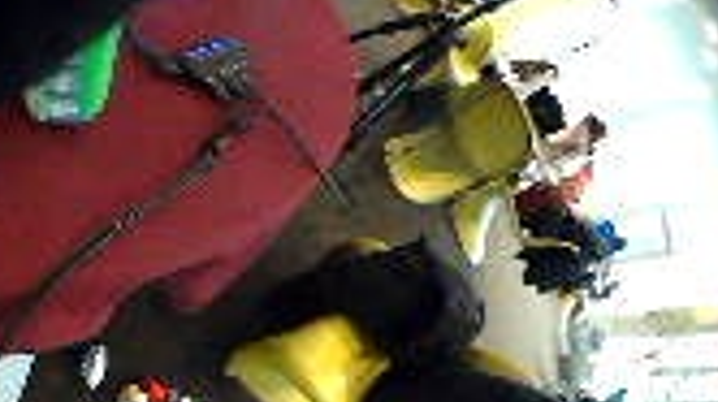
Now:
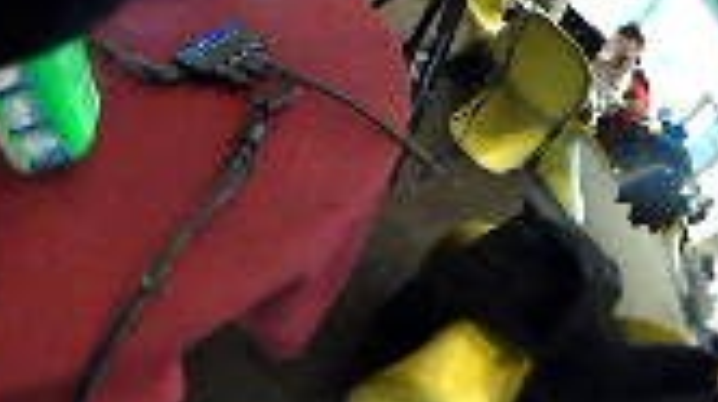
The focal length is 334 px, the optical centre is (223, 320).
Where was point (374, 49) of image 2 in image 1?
[336, 90]
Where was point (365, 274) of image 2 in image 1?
[271, 254]
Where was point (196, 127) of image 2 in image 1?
[177, 122]
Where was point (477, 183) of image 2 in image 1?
[390, 206]
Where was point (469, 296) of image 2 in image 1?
[347, 296]
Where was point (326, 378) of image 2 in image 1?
[216, 339]
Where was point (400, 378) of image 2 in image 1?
[276, 350]
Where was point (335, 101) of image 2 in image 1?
[285, 129]
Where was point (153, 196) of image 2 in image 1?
[134, 171]
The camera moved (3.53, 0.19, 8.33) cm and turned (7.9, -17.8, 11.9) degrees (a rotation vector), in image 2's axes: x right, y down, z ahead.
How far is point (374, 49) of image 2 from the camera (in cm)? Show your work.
Same point in image 1: (336, 90)
Lens distortion: too large to triangulate
Estimated depth ≈ 26.8 cm
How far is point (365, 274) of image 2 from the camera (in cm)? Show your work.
Same point in image 1: (271, 254)
Lens distortion: too large to triangulate
Estimated depth ≈ 108.6 cm
